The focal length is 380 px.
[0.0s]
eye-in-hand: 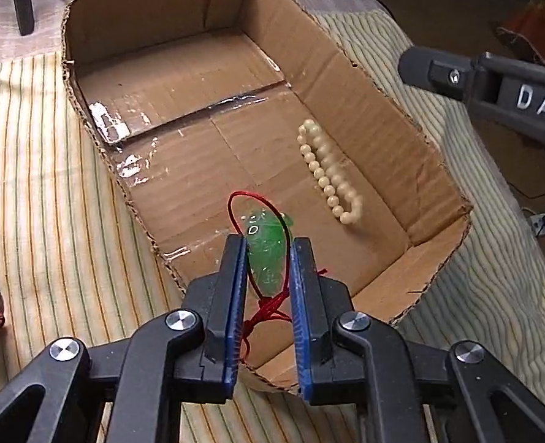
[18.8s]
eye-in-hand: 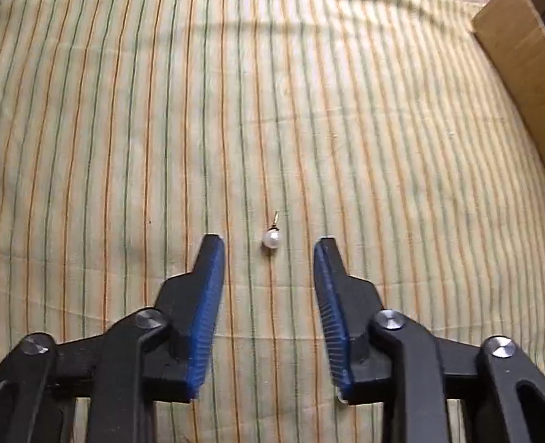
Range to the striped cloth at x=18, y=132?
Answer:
about 15.4 centimetres
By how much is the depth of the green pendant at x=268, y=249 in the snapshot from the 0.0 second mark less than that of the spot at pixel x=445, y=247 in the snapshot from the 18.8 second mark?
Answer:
7.2 centimetres
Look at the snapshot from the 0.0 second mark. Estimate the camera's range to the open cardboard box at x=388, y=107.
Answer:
about 24.1 centimetres
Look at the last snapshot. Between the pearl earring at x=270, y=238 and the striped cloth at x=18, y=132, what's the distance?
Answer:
about 13.5 centimetres
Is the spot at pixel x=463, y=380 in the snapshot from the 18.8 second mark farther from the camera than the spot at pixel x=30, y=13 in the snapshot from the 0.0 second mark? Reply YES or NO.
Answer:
NO
